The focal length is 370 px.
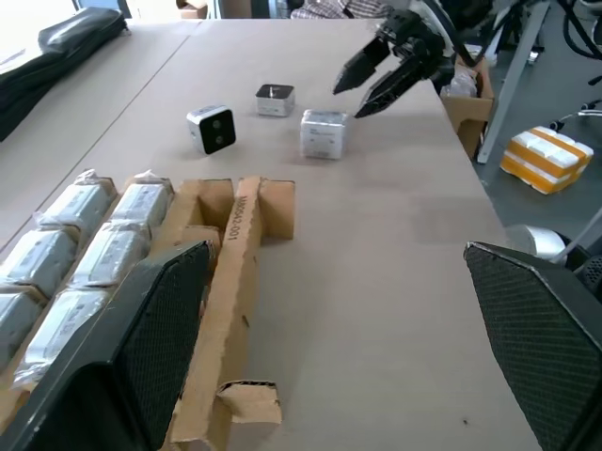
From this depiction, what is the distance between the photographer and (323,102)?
43.9cm

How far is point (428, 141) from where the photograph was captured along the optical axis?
0.376 m

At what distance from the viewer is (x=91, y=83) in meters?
0.486

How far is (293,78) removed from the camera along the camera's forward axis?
487 millimetres

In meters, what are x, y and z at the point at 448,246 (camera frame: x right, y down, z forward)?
(0.106, 0.013, 0.272)

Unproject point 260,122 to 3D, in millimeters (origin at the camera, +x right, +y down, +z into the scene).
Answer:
(-46, -117, 408)

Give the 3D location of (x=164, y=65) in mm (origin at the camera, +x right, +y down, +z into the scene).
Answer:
(-200, -238, 533)

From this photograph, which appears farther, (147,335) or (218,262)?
(218,262)

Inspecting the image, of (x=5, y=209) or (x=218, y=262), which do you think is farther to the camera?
(x=5, y=209)

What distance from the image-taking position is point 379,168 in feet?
1.127

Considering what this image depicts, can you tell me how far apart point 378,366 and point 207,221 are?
15.4 centimetres

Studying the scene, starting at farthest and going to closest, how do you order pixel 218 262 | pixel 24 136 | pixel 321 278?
pixel 24 136 > pixel 321 278 > pixel 218 262

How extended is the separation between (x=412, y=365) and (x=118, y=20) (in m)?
0.697

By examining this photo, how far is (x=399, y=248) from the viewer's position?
0.887ft

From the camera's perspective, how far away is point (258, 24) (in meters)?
0.667

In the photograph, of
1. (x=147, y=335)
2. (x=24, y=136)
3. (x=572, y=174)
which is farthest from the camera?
(x=572, y=174)

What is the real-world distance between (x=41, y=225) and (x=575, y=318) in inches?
10.43

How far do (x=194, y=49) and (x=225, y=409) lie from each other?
56.2 centimetres

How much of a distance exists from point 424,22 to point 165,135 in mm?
272

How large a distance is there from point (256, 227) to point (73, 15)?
1.916ft

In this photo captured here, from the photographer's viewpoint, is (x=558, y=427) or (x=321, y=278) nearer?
(x=558, y=427)

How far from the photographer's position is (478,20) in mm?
320

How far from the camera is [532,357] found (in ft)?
0.236
